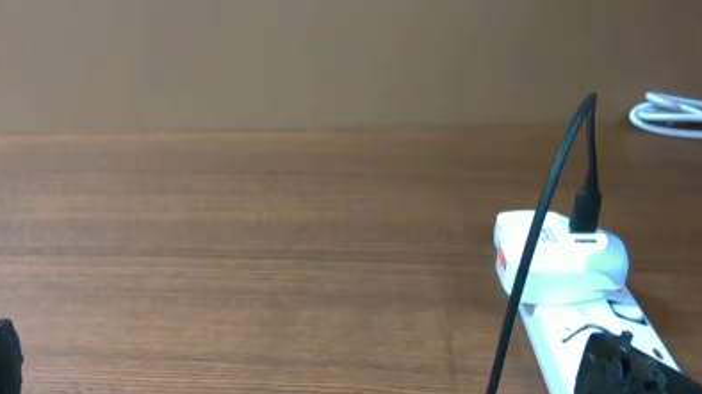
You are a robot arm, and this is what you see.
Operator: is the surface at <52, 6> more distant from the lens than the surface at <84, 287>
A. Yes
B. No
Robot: A.
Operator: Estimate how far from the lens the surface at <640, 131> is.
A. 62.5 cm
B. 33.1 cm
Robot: A.
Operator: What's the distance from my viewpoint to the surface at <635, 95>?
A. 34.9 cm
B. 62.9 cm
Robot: B.
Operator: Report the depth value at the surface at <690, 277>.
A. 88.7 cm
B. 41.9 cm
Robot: B.
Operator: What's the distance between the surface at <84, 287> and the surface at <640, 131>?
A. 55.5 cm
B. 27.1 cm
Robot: A.
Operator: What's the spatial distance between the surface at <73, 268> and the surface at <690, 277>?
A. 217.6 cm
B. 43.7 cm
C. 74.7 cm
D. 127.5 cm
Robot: B.
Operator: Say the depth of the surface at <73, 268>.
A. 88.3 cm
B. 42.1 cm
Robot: B.
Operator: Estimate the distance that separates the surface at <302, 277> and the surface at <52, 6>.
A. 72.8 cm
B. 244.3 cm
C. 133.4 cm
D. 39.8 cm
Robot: D.
